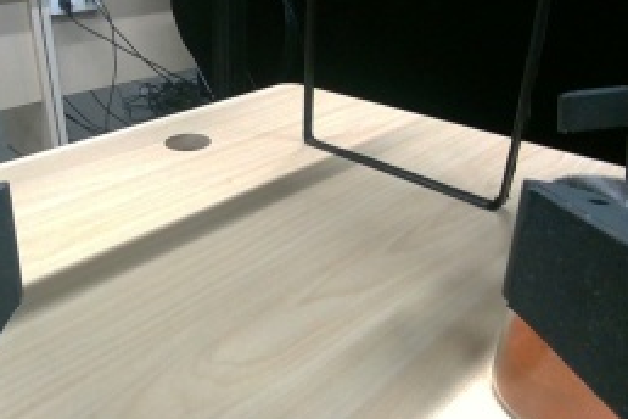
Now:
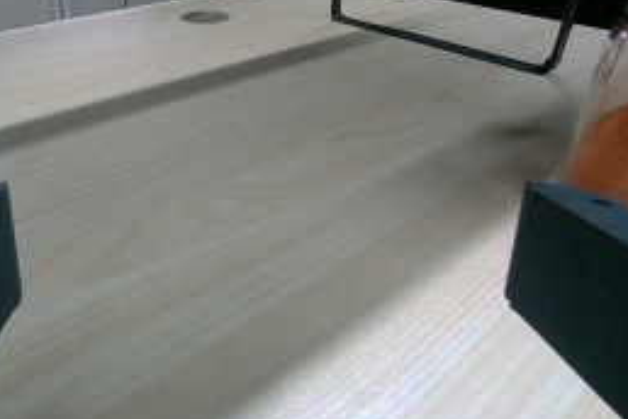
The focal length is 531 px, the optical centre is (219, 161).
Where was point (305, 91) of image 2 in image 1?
[278, 238]
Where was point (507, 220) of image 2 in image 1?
[452, 396]
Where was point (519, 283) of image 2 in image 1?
on the gripper
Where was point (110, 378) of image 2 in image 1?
out of view
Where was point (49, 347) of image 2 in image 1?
out of view
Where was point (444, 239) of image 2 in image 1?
out of view
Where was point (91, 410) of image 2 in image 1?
out of view
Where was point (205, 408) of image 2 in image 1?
out of view
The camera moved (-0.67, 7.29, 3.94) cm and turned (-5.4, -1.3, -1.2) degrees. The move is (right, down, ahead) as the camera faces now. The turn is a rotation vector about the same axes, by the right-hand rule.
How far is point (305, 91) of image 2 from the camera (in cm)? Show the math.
Match in image 1: (278, 238)
Lens distortion: small
With the camera's turn undone = (278, 238) rotated by (5.4, 1.3, 1.2) degrees = (289, 189)
Disparity in y = 189 − 91 = 98 px
Pixels from centre = 189 − 161 = 28 px
Depth = (focal length × move down − pixels from centre × move ahead) ÷ disparity = (531 × 7.29 − 28 × 3.94) ÷ 98 = (3870.99 − 110.32) ÷ 98 = 3760.67 ÷ 98 = 38.4 cm
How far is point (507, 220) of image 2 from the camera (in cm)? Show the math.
Match in image 1: (452, 396)
Lens distortion: small
With the camera's turn undone = (452, 396) rotated by (5.4, 1.3, 1.2) degrees = (453, 345)
Disparity in y = 345 − 220 = 125 px
Pixels from centre = 345 − 161 = 184 px
Depth = (focal length × move down − pixels from centre × move ahead) ÷ disparity = (531 × 7.29 − 184 × 3.94) ÷ 125 = (3870.99 − 724.96) ÷ 125 = 3146.03 ÷ 125 = 25.2 cm
